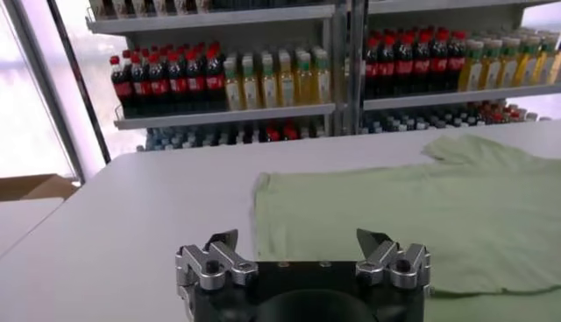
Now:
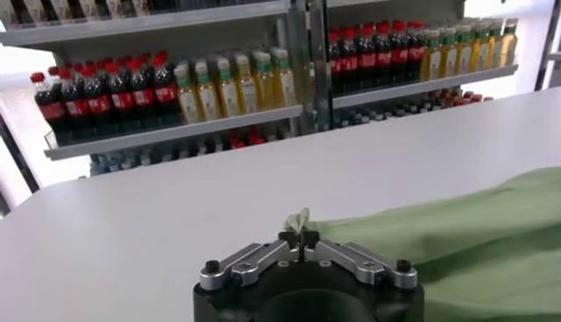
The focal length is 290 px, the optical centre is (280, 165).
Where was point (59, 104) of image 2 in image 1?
[128, 84]
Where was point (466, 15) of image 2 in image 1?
[523, 24]
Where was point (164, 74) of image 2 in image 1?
[215, 65]
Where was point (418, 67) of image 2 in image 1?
[456, 78]
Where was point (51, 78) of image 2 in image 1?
[124, 60]
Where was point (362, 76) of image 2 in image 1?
[397, 82]
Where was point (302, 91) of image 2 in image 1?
[339, 90]
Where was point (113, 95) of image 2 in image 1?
[171, 80]
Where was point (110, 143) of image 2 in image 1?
[164, 121]
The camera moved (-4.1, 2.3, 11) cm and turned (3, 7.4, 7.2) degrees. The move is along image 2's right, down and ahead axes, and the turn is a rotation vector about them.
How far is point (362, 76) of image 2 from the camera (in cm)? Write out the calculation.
Same point in image 1: (397, 82)
Lens distortion: small
Without the rotation = (397, 82) rotated by (-3, -7.4, -7.2) degrees = (345, 90)
Shift in x = 345 − 362 = -17 px
Pixels from centre = 345 − 280 = 65 px
Depth = (focal length × move right − pixels from centre × move ahead) ÷ shift = (290 × (-4.1) − 65 × 11) ÷ (-17) = (-1189 − 715) ÷ (-17) = -1904 ÷ (-17) = 112.0 cm
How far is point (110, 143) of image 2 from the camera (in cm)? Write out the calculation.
Same point in image 1: (164, 121)
Lens distortion: small
Without the rotation = (164, 121) rotated by (-3, -7.4, -7.2) degrees = (115, 152)
Shift in y = 152 − 143 = 9 px, too small to triangulate
Depth by eye ≈ 97.5 cm
